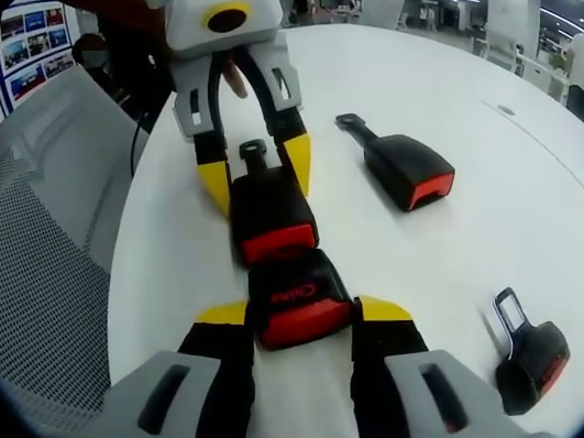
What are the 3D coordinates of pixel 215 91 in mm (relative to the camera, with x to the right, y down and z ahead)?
(-56, -90, 143)

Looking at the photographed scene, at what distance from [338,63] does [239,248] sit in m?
0.517

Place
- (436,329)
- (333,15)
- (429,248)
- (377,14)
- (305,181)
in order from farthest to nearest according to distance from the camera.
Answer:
(333,15) > (377,14) > (305,181) > (429,248) > (436,329)

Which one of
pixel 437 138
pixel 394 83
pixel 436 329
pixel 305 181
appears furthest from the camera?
pixel 394 83

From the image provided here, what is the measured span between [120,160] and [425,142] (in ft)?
1.376

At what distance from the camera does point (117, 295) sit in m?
0.145

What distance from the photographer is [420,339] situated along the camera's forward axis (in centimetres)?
6.9

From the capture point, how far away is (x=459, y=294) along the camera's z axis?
11.8cm

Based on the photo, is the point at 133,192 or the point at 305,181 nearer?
the point at 305,181

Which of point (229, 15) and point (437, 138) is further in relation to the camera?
point (437, 138)

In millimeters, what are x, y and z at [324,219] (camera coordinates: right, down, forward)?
(25, 0, 173)

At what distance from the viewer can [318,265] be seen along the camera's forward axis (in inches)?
4.80

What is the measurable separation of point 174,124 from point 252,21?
1.005 ft

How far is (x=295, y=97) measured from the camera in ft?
0.502

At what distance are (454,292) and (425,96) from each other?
0.345 meters

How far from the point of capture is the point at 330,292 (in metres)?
0.109

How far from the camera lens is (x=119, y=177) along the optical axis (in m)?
0.274

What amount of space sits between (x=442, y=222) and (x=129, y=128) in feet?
1.443

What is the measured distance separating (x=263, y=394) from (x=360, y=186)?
17.0 cm

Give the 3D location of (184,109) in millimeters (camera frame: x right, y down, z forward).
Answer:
(-76, -75, 137)

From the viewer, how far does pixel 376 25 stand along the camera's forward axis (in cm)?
106.3

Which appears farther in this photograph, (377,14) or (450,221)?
(377,14)

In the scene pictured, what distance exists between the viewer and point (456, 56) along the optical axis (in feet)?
1.728
